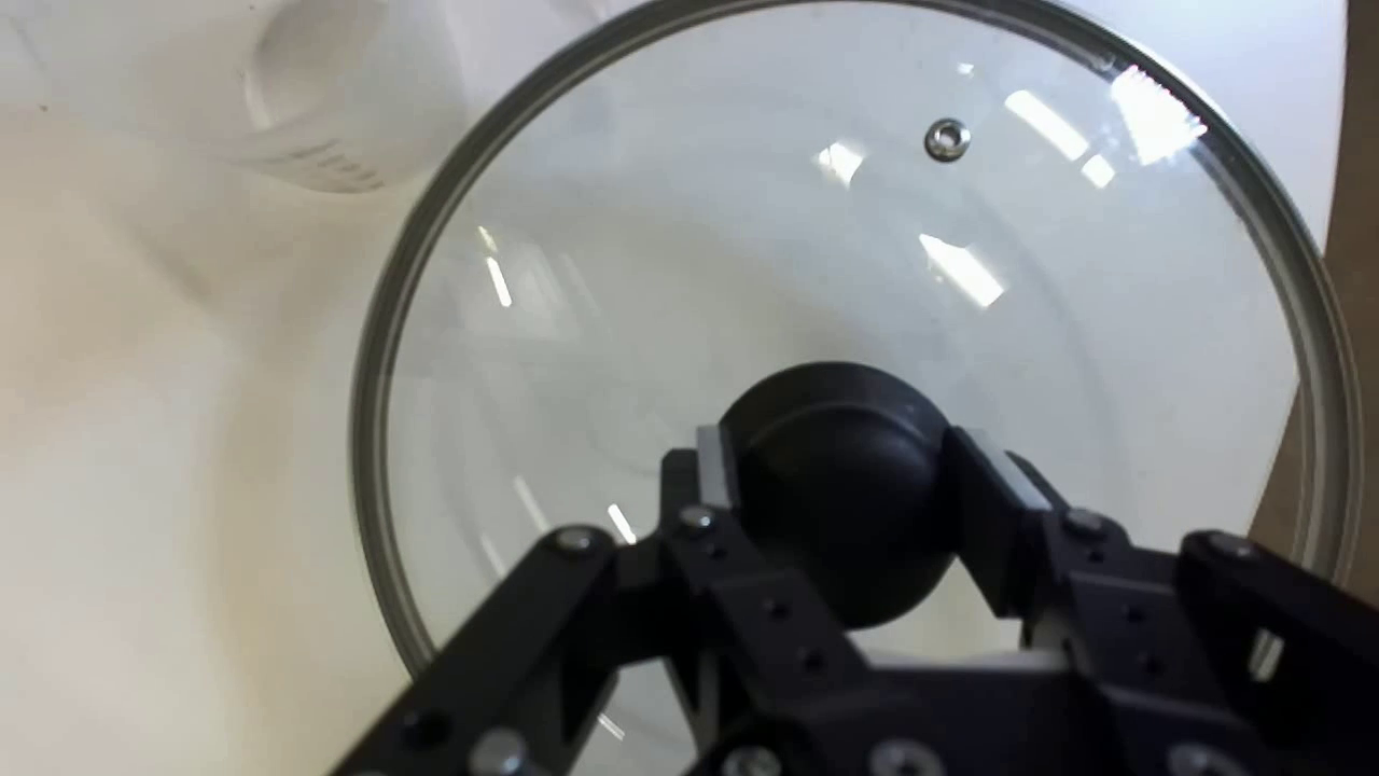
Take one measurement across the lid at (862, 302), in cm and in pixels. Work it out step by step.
Actual size ≈ 24.7 cm
Endpoints: (361, 354), (1317, 255)
Size in the image = sqrt((1317 - 361)^2 + (354 - 255)^2) = 961 px
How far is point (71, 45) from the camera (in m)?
0.242
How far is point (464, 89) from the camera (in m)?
0.244
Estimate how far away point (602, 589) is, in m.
0.109
